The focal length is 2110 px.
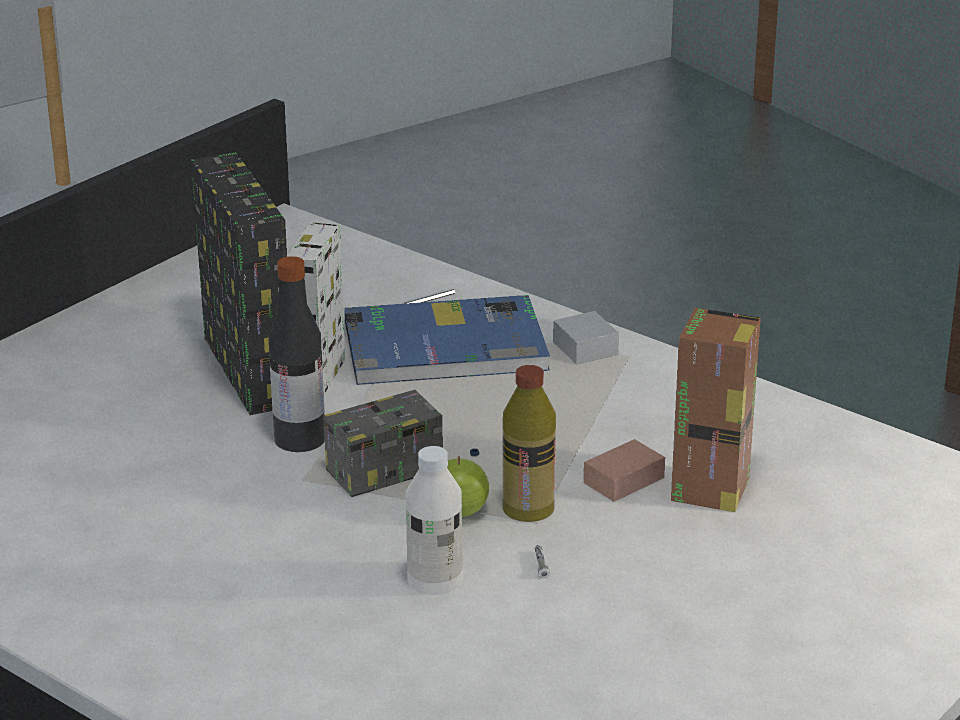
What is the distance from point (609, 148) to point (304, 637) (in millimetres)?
3395

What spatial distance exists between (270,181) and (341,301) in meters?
0.464

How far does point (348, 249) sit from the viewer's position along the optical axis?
2.901 metres

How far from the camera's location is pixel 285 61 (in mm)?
5219

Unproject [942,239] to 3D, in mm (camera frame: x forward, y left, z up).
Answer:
(4930, -1079, 281)

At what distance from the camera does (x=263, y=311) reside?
8.059 ft

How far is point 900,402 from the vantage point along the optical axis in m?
4.282

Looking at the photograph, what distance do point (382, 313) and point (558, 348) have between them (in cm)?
23.0

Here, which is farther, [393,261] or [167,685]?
[393,261]

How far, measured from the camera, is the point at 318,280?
2.478 m

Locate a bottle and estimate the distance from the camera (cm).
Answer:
[296, 364], 238.7 cm

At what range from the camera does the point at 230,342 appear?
2.540m

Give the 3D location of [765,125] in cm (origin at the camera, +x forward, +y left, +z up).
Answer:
(551.7, -74.6, 61.2)

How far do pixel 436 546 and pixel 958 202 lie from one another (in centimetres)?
322.3

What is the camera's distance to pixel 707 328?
7.434 ft

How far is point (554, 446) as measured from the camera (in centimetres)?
229.0

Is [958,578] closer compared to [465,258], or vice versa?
[958,578]

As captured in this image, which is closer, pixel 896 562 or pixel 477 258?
pixel 896 562
